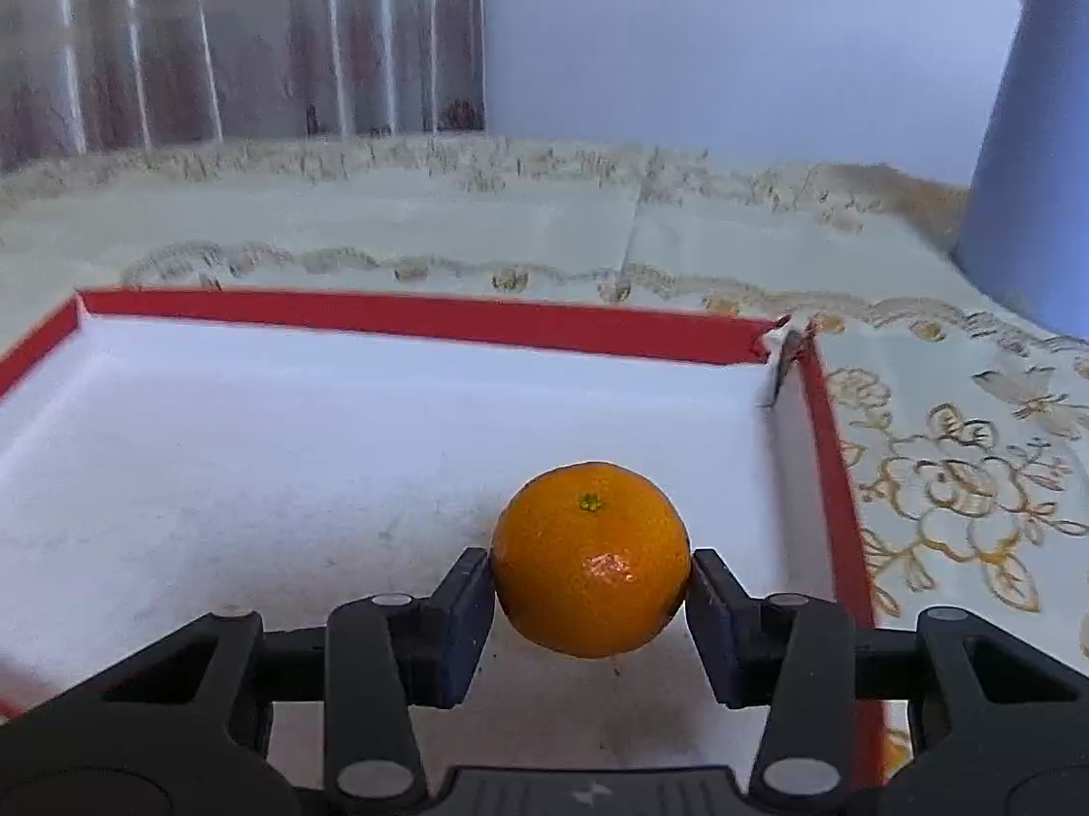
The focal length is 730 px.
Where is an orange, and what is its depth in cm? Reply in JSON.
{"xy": [587, 544], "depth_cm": 12.2}
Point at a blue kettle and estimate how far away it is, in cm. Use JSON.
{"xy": [1083, 220], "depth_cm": 31.4}
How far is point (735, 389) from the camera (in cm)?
26.0
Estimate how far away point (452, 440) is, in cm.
24.4
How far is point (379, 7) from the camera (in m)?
1.029
